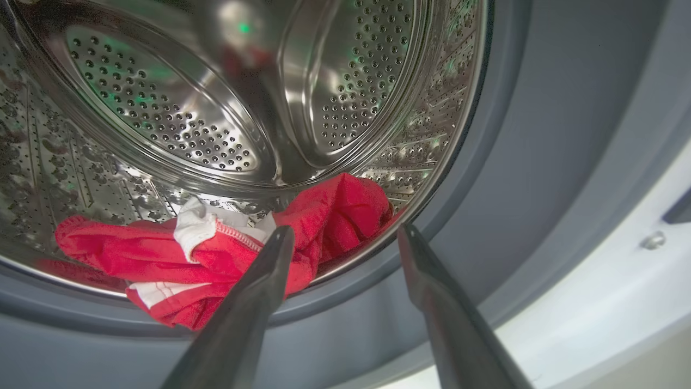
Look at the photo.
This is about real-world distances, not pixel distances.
Query: Length of the straight line joining point (392, 318) and point (111, 360)? Tell me briefly.
Result: Around 183 millimetres.
Query: the depth at point (123, 267)? Answer in a sentence.
Result: Point (123, 267) sits about 186 millimetres away.
Query: whats closer to the camera point (634, 239) or point (320, 332)
Tell me briefly.
Result: point (634, 239)
Query: Estimate the camera's range to point (392, 318). Answer in a sentence.
Result: It's 161 millimetres away.
